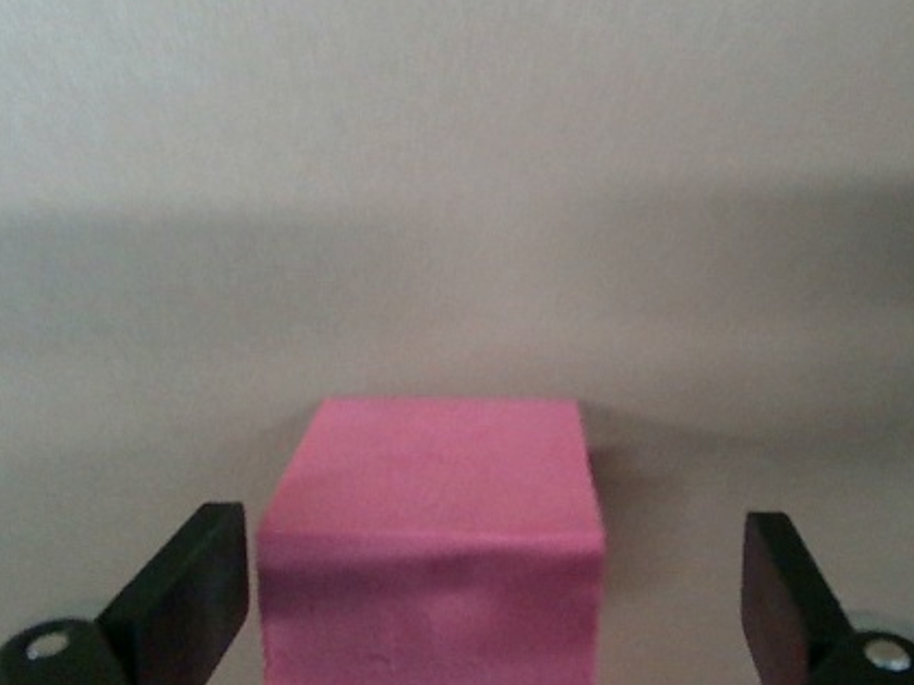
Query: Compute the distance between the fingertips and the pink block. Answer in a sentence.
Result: The distance from the fingertips to the pink block is 27 mm.
